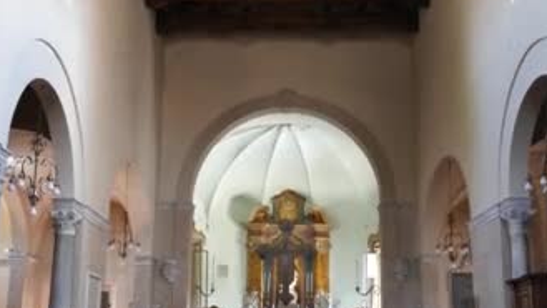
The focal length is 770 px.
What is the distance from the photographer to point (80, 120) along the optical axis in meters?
11.9

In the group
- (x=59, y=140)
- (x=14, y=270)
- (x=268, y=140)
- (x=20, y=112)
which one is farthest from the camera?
(x=268, y=140)

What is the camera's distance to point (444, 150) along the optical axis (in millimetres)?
14969

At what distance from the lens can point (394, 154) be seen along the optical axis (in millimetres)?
17657

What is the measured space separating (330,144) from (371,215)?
3369mm

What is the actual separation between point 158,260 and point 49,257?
318 centimetres

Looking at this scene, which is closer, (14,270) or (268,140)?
(14,270)

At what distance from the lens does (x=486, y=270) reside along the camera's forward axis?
12.1m

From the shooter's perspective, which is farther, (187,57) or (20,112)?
(187,57)

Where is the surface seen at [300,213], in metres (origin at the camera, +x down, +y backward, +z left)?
(2.17, -27.72, -0.96)

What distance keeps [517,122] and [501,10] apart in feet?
6.15

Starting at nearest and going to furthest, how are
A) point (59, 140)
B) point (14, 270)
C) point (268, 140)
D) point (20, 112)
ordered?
1. point (59, 140)
2. point (20, 112)
3. point (14, 270)
4. point (268, 140)

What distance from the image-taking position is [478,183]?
12690mm

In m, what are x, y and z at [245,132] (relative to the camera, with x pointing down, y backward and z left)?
(-0.71, -25.42, 0.93)

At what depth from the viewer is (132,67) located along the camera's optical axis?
15.3 m

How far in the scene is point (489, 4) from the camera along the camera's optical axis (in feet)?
40.2

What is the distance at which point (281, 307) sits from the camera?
26375 millimetres

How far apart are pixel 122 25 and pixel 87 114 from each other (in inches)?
116

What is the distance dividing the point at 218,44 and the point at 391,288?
695cm

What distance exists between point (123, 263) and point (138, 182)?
6.06ft

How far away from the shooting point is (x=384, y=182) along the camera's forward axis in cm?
1755

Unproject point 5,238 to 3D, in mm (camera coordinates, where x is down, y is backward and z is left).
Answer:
(1962, -17716, 6188)
